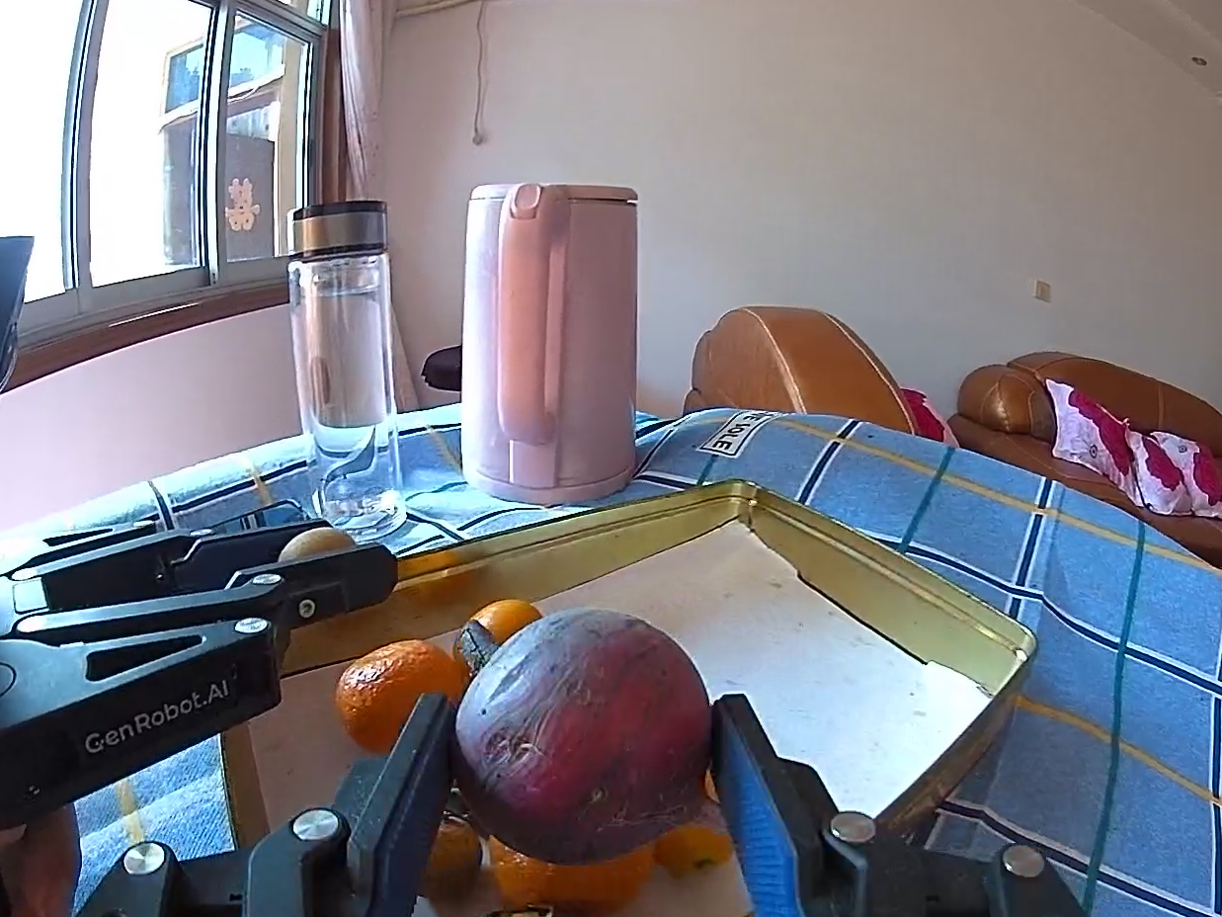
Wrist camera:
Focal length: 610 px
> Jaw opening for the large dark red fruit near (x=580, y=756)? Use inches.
1.8 in.
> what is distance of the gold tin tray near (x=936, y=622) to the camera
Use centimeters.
24.5 cm.
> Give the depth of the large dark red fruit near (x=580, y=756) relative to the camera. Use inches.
3.7 in.
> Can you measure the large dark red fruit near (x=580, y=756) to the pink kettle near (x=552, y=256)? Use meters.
0.302 m.
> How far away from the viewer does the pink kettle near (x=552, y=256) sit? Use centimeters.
31.8 cm.
